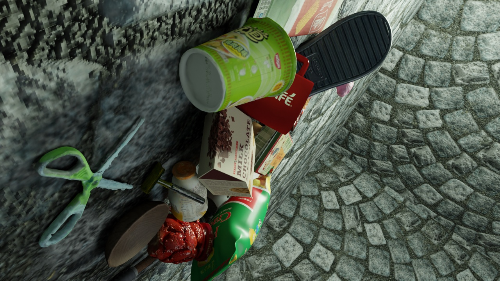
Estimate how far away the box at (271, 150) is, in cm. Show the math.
Opposite edges: (265, 126), (265, 175)
Real size parallel to the image plane ~ 11.0 cm
Size in pixels = 175 - 126 = 49 px
Focal length ~ 360 px
Depth = focal length * real size / size in pixels = 360 * 11.0 / 49 = 80.8 cm
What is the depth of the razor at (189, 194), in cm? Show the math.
Opposite edges: (154, 165), (204, 203)
Real size parallel to the image plane ~ 9.1 cm
Size in pixels = sqrt((204 - 154)**2 + (203 - 165)**2) = 63 px
Depth = focal length * real size / size in pixels = 360 * 9.1 / 63 = 52.0 cm
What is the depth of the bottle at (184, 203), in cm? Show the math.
Opposite edges: (184, 161), (190, 221)
Real size parallel to the image plane ~ 9.9 cm
Size in pixels = sqrt((190 - 184)**2 + (221 - 161)**2) = 60 px
Depth = focal length * real size / size in pixels = 360 * 9.9 / 60 = 59.4 cm
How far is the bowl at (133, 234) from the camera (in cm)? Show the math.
Opposite edges: (107, 262), (165, 203)
Real size parallel to the image plane ~ 12.4 cm
Size in pixels = sqrt((165 - 107)**2 + (262 - 203)**2) = 83 px
Depth = focal length * real size / size in pixels = 360 * 12.4 / 83 = 53.8 cm
